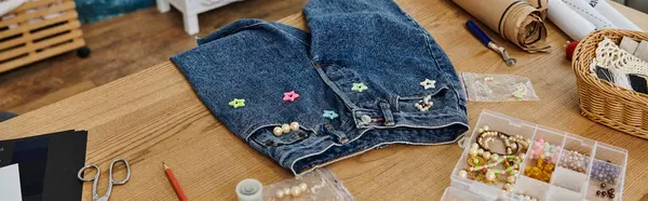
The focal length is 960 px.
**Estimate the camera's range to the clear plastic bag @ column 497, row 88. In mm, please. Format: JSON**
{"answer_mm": 2069}

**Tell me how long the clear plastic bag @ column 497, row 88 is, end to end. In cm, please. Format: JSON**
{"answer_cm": 16.0}

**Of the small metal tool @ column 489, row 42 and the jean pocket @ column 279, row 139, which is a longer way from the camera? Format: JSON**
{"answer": "small metal tool"}

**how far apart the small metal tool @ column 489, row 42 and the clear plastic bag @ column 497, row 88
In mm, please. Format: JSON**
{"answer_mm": 178}

